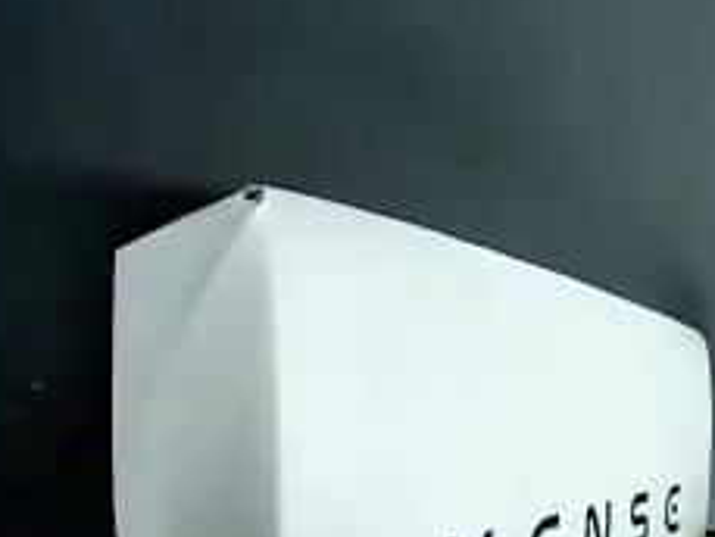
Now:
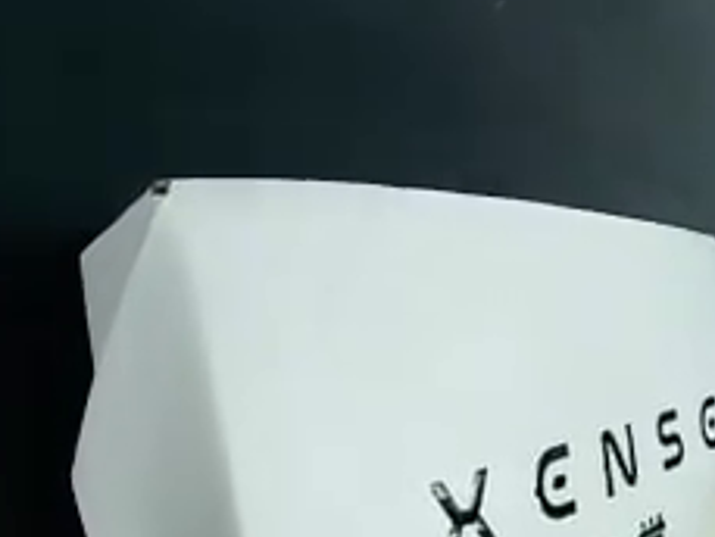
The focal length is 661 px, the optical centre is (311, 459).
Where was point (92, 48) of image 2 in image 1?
[184, 9]
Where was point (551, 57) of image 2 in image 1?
[612, 129]
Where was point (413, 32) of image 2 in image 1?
[500, 75]
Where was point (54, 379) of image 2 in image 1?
[58, 371]
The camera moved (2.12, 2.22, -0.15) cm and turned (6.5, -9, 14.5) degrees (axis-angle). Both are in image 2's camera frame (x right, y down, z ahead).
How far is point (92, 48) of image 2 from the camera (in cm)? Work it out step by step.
Match in image 1: (184, 9)
Lens distortion: too large to triangulate
Estimated depth ~ 11.7 cm
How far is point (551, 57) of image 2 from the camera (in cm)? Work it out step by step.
Match in image 1: (612, 129)
Lens distortion: too large to triangulate
Estimated depth ~ 19.4 cm
